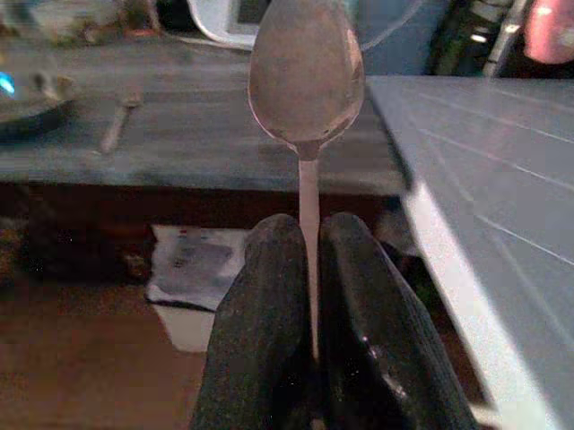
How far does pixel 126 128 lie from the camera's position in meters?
0.390

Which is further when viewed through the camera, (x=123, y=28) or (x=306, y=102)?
(x=123, y=28)

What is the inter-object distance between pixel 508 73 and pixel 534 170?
323 mm

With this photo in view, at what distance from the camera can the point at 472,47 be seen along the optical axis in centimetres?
62.0

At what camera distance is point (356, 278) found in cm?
6.7

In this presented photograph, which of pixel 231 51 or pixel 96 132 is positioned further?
pixel 231 51

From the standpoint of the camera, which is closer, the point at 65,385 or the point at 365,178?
the point at 365,178

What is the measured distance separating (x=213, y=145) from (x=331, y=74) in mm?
258

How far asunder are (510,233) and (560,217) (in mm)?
52

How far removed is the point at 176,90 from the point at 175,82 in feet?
0.112

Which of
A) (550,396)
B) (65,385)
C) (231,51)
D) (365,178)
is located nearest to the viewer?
(550,396)

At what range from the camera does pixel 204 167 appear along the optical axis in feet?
1.083

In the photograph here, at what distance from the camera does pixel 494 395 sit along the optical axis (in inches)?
7.43

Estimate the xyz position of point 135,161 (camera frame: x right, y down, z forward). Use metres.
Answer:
(-0.140, -0.043, 0.336)

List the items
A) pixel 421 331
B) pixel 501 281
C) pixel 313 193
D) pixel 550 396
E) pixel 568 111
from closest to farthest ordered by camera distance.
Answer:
pixel 421 331 < pixel 313 193 < pixel 550 396 < pixel 501 281 < pixel 568 111

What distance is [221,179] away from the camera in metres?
0.323

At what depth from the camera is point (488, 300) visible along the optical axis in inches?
8.08

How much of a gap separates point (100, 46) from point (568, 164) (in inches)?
28.94

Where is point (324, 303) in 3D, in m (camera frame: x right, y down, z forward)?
(0.008, 0.019, 0.073)

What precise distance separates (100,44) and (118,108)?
34.4 centimetres

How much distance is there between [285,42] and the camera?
0.122m

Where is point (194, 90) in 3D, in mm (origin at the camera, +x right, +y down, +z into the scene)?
(-123, -156, 481)

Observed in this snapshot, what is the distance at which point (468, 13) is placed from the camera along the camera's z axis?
2.131ft
